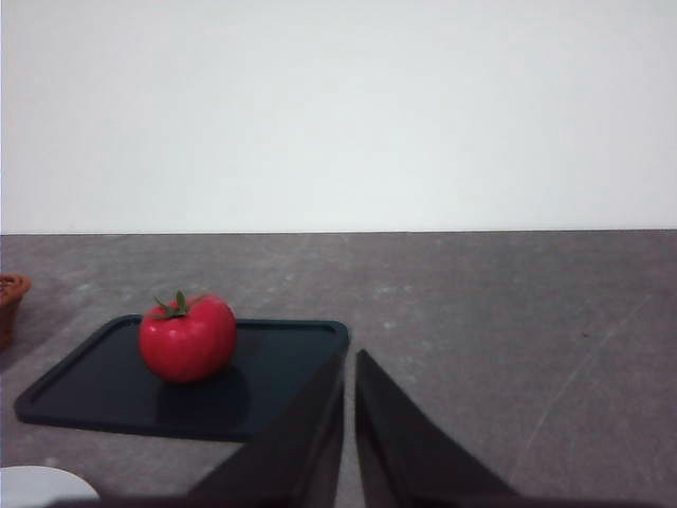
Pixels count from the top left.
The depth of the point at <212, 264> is 67.1 cm.
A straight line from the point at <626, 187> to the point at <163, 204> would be 71.1 cm long.
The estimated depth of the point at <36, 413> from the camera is 38.8 cm.
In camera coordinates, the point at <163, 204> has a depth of 79.1 cm.
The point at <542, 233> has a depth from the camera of 70.2 cm.
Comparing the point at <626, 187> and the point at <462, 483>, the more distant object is the point at <626, 187>.
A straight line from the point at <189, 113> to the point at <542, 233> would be 55.9 cm long.
